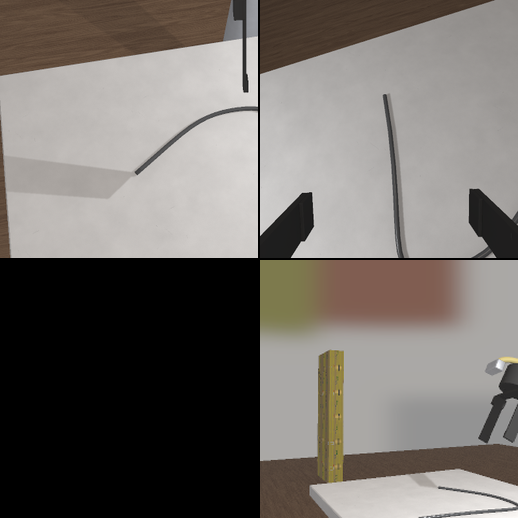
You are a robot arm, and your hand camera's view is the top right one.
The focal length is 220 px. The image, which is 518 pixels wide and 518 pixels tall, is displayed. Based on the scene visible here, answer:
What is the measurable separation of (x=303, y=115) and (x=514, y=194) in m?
0.336

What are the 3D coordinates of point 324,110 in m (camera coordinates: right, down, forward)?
(-0.108, -0.032, 0.368)

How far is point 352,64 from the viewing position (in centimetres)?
39.9

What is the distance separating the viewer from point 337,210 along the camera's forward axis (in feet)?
0.985

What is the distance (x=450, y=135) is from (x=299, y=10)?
62.50 inches

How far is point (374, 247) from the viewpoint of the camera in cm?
27.5

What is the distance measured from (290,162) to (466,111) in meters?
0.282

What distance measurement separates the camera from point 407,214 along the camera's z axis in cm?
28.4

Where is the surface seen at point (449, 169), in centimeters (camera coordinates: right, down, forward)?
(8.3, 5.5, 29.9)

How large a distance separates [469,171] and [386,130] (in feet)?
0.434

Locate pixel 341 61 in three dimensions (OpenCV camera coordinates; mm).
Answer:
(-90, -128, 407)

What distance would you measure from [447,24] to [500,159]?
265 mm

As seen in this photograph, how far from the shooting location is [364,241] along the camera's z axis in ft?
0.918

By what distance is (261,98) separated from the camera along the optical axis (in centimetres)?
39.9

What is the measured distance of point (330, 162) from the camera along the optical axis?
32.9cm

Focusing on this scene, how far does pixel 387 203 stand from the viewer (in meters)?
0.294

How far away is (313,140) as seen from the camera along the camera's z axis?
0.348m
